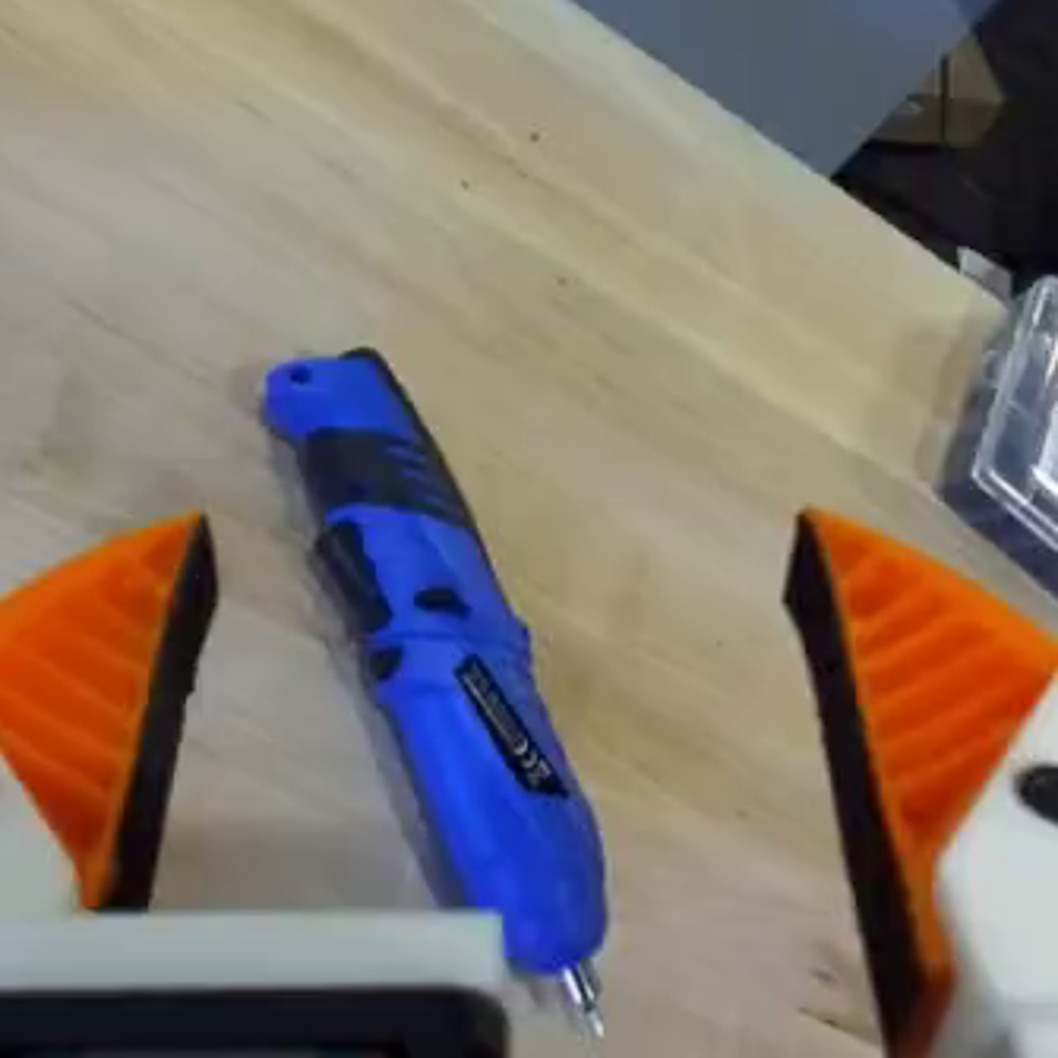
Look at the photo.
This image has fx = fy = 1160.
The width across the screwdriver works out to 2.1 inches.
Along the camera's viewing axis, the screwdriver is 13.7 inches out.
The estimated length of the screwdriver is 8.0 inches.
